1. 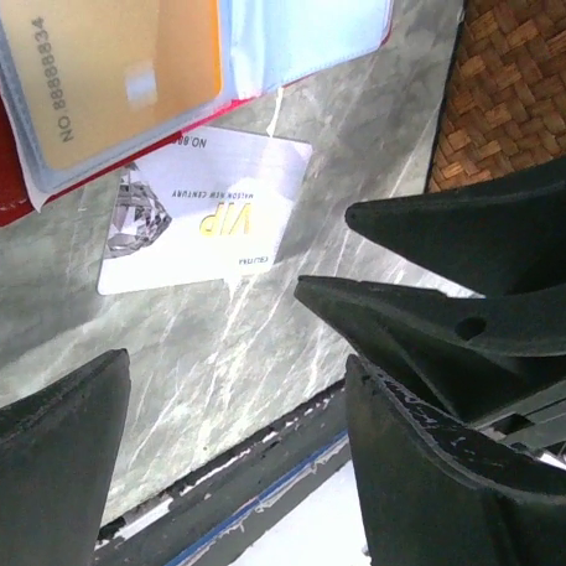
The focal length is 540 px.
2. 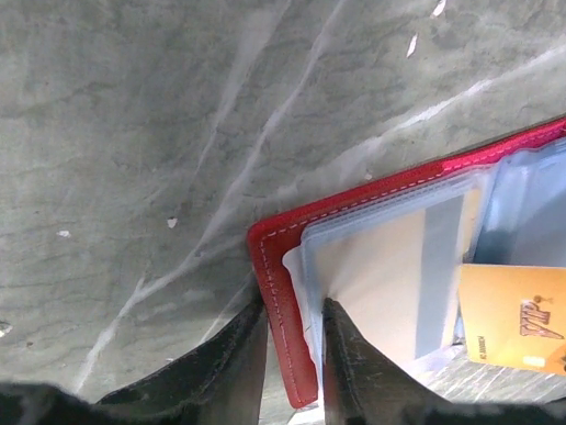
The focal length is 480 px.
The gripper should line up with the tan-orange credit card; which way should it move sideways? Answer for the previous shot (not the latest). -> left
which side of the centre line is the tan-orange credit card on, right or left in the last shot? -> right
